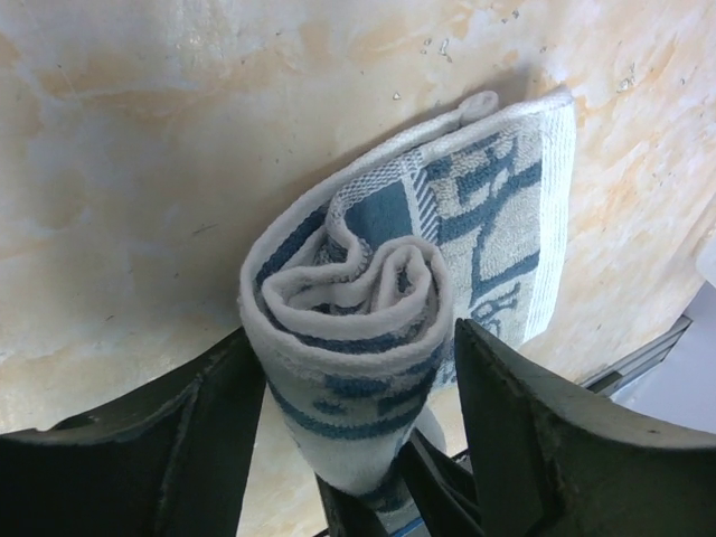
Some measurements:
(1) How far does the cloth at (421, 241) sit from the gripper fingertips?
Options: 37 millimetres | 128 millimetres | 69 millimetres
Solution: 37 millimetres
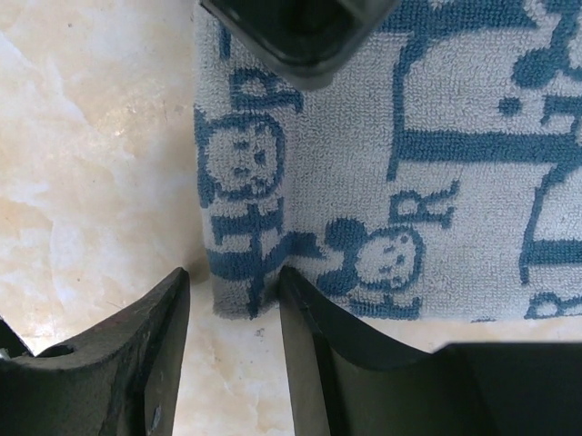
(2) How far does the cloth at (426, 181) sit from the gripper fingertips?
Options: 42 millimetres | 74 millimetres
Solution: 74 millimetres
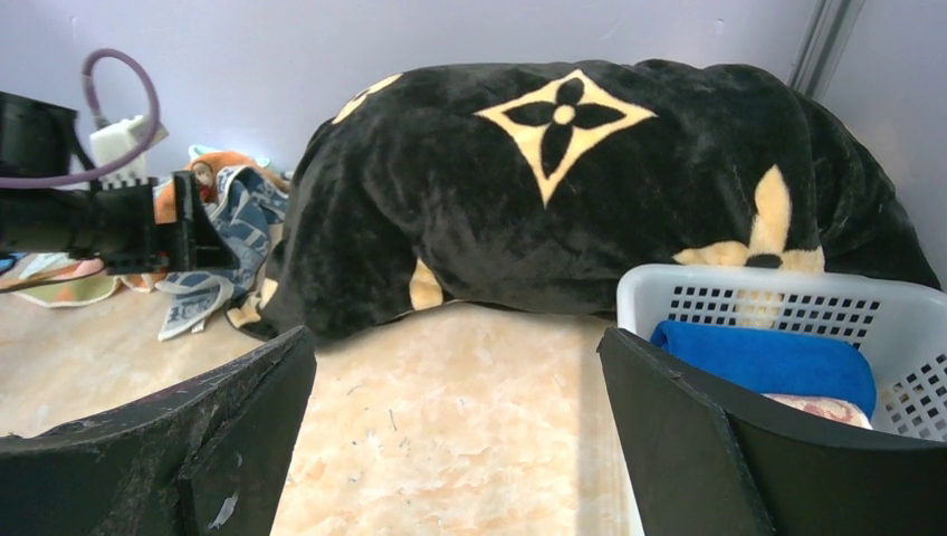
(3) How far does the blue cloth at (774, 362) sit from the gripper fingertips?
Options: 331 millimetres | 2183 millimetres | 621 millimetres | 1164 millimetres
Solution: 331 millimetres
